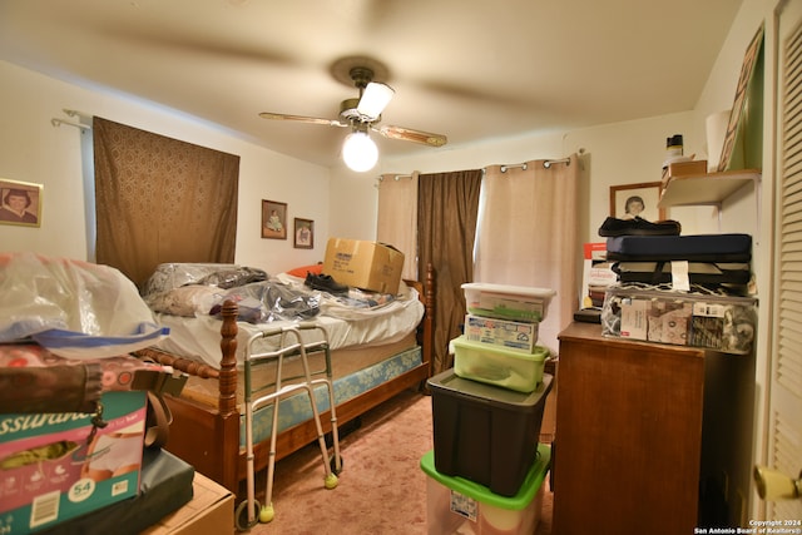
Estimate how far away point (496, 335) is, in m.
1.475
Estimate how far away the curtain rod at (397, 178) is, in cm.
374.5
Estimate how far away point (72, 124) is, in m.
2.332
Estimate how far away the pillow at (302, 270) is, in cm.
345.7
